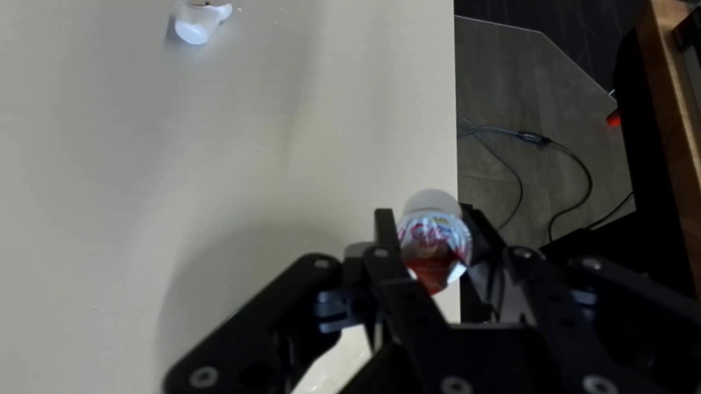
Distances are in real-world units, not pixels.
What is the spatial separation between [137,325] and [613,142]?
5.732 ft

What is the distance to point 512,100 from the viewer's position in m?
1.542

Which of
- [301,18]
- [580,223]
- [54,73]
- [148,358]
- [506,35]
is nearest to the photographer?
[148,358]

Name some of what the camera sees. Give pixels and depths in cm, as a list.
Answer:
- small white cup [435, 241]: 15.5 cm

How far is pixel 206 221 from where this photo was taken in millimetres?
295

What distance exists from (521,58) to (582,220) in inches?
27.45

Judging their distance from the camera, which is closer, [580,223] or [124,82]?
[124,82]

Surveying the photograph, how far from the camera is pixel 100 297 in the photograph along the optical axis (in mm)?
266

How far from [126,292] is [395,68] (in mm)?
287

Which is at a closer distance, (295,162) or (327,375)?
(327,375)

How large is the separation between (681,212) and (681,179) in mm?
36

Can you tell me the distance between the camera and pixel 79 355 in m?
0.252

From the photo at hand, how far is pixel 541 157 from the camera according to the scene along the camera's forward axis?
57.63 inches

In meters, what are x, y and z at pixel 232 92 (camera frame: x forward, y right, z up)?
(0.339, -0.102, 0.090)

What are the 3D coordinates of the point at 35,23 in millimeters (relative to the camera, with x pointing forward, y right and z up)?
(334, -264, 146)

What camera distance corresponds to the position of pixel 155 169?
30.4cm

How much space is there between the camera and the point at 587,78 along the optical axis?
1652 millimetres

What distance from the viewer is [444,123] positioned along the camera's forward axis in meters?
0.362
